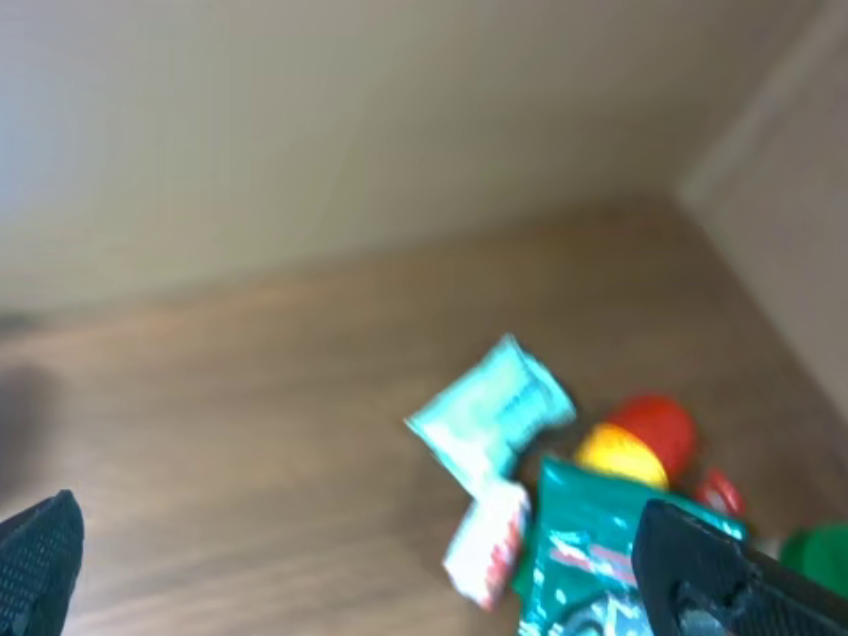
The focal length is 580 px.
Tell me the gap between the fingertips and the packet @ column 483, row 417.
0.379 m

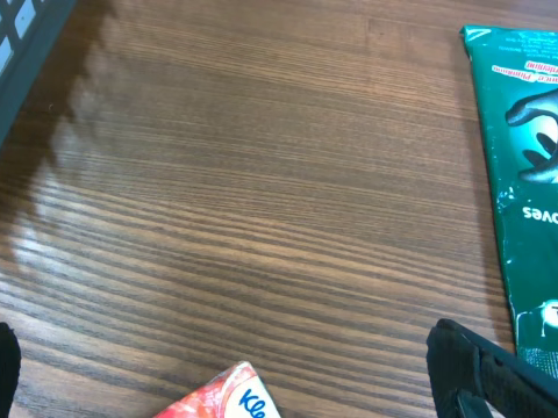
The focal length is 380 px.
Tell me the gap between the fingertips and the packet @ column 537, row 69.
0.348 m

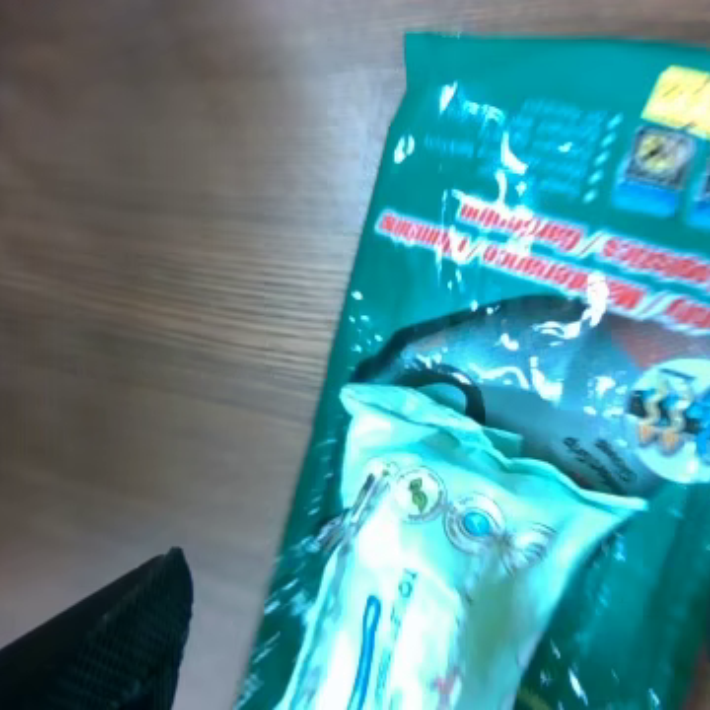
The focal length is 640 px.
Tell me the gap between the fingertips and the packet @ column 647, row 200.
0.105 m

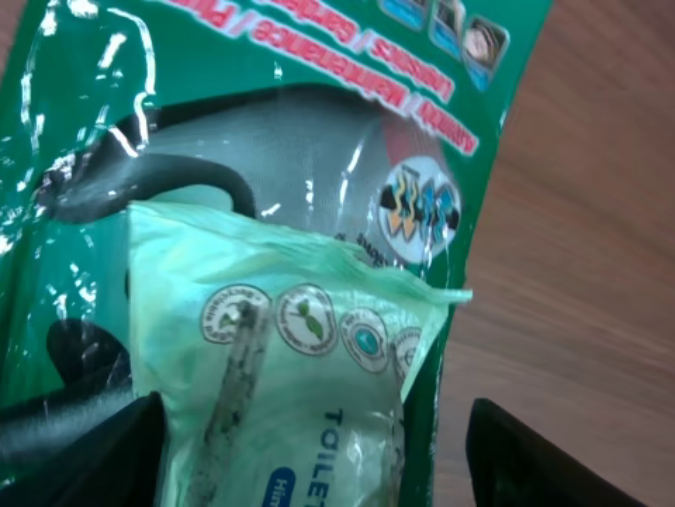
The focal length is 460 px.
Tell me the gap between the fingertips and the packet @ column 301, row 113.
0.076 m

